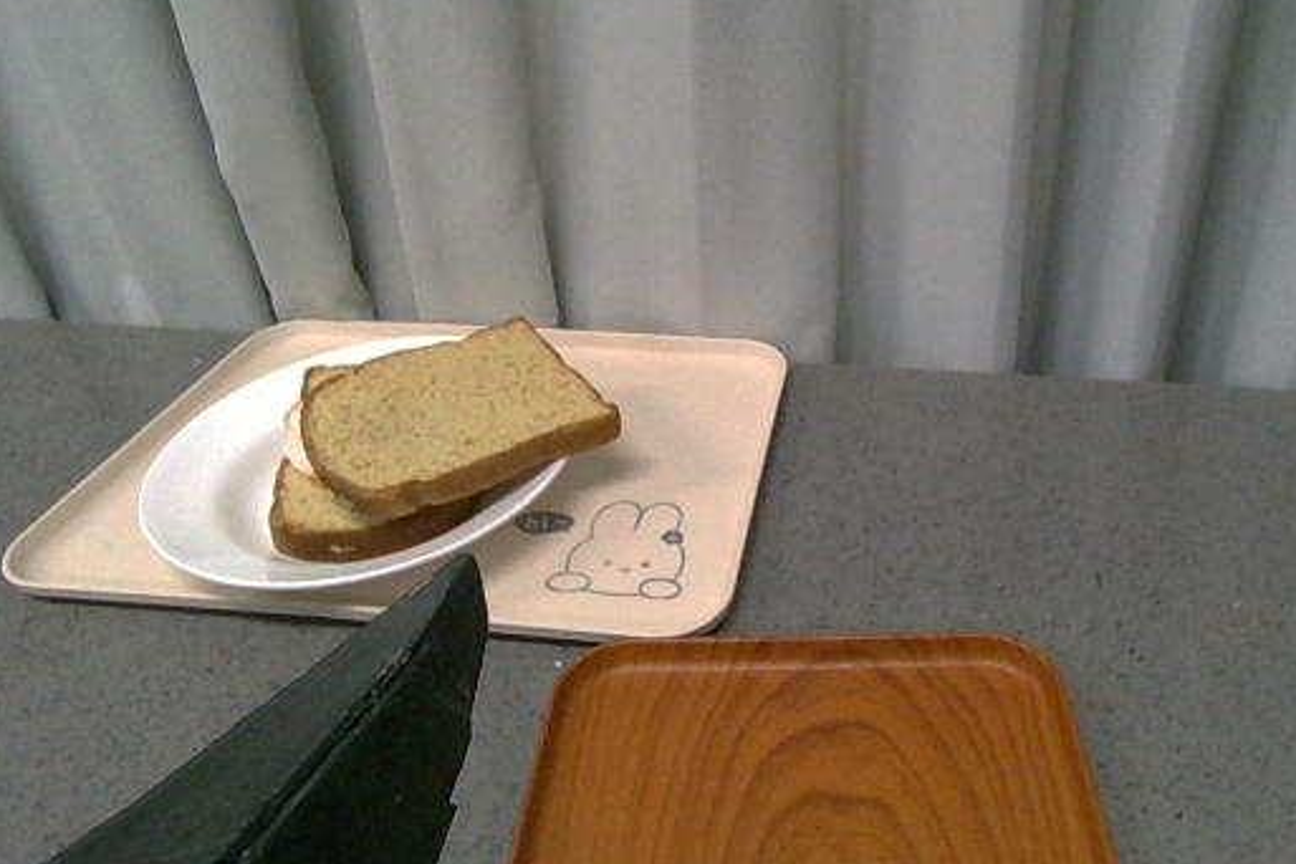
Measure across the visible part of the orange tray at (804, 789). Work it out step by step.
Physical size: about 22.5 cm
Edges: (529, 790), (1092, 790)
Size in the image = 1092 - 529 = 563 px
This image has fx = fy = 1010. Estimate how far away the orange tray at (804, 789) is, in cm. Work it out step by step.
Distance = focal length * physical size / size in the image = 1010 * 22.5 / 563 = 40.4 cm
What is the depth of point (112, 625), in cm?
49.0
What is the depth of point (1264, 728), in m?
0.431
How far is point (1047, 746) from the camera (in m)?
0.421
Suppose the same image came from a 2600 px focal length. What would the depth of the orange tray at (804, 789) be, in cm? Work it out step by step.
Distance = focal length * physical size / size in the image = 2600 * 22.5 / 563 = 103.9 cm
